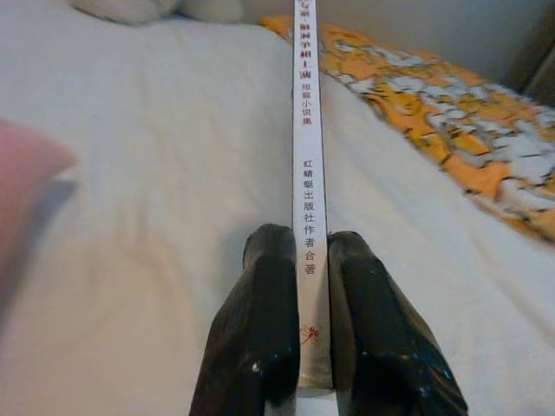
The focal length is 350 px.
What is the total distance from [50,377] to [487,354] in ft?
1.156

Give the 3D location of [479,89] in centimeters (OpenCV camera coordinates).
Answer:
(62.5, -38.1, 110.0)

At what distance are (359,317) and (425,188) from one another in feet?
1.688

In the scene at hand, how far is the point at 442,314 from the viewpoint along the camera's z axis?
348 millimetres

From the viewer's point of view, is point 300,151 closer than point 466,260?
Yes

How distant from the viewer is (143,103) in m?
0.525

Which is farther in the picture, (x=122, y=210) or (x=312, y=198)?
(x=122, y=210)

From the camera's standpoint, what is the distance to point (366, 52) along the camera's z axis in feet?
3.584

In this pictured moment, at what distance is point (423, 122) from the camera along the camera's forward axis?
28.15 inches

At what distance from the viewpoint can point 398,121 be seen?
694 mm

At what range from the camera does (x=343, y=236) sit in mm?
89

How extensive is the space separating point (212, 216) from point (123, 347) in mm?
159

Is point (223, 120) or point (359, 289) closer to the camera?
point (359, 289)

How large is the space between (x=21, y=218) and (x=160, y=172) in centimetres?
18.9

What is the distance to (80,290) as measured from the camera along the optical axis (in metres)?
0.268

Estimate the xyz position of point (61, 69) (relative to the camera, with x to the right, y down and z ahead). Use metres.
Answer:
(-0.341, -0.219, 0.544)

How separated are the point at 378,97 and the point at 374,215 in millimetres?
423

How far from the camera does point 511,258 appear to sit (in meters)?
0.446

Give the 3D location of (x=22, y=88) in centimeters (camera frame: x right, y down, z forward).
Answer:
(-35.0, -16.6, 47.5)

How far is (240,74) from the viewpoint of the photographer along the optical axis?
71.7 centimetres

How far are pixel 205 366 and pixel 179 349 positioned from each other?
210 mm

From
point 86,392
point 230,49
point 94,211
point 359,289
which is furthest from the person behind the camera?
point 230,49

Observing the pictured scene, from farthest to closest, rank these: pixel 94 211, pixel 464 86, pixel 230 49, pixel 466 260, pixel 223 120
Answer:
pixel 464 86
pixel 230 49
pixel 223 120
pixel 466 260
pixel 94 211
